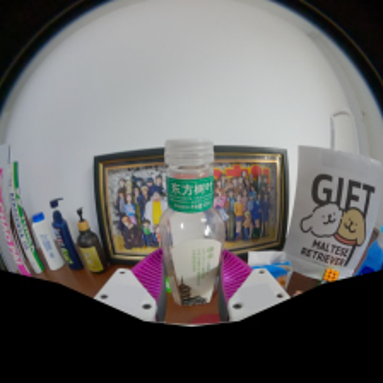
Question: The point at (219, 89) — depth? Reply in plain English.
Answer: The point at (219, 89) sits 16.3 in from the camera.

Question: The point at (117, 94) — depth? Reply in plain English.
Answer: The point at (117, 94) sits 15.2 in from the camera.

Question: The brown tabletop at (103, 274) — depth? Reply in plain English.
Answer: The brown tabletop at (103, 274) sits 13.3 in from the camera.

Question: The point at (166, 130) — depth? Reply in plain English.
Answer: The point at (166, 130) sits 17.0 in from the camera.

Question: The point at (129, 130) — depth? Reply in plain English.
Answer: The point at (129, 130) sits 16.5 in from the camera.

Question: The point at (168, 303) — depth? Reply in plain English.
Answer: The point at (168, 303) sits 10.6 in from the camera.

